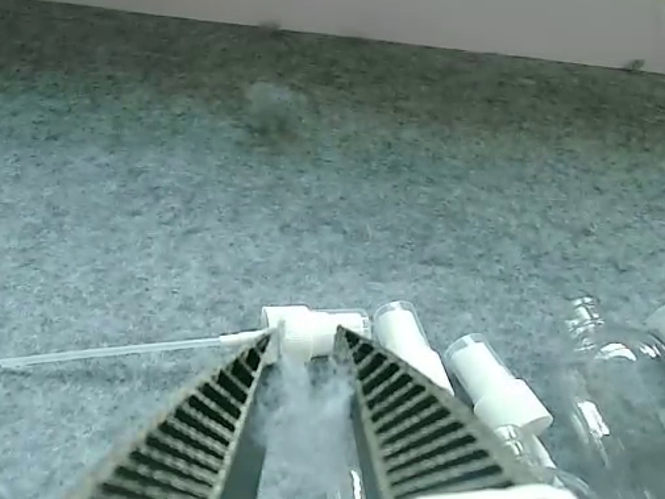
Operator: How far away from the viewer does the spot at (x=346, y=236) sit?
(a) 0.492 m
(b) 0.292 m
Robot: (b) 0.292 m
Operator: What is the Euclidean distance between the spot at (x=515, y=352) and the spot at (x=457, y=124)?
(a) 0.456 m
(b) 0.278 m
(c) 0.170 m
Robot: (c) 0.170 m
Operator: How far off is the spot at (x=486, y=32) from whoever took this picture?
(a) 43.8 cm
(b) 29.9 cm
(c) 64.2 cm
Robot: (a) 43.8 cm
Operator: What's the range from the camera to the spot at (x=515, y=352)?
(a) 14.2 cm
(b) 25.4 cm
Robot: (b) 25.4 cm
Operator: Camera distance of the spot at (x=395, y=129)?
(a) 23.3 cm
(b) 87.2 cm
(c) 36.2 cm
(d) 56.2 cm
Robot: (c) 36.2 cm
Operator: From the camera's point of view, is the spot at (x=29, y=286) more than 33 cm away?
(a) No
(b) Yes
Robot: (a) No
